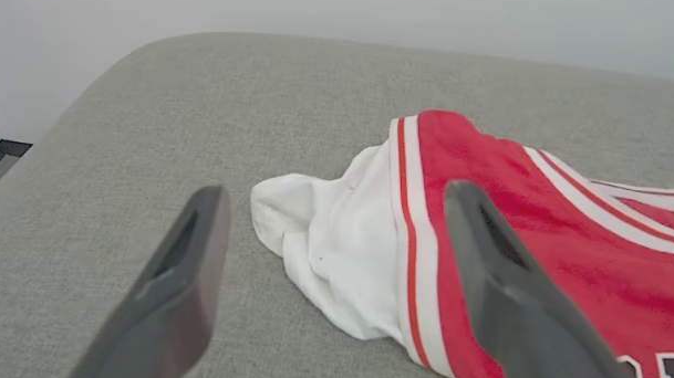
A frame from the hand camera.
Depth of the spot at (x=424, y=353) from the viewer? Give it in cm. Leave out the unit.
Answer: 23
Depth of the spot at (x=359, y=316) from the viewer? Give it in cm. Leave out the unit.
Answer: 25
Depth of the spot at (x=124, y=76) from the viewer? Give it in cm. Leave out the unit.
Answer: 44
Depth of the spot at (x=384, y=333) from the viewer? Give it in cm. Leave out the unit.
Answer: 25
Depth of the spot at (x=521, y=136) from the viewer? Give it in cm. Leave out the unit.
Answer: 35
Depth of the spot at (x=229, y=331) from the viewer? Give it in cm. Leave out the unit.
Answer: 26
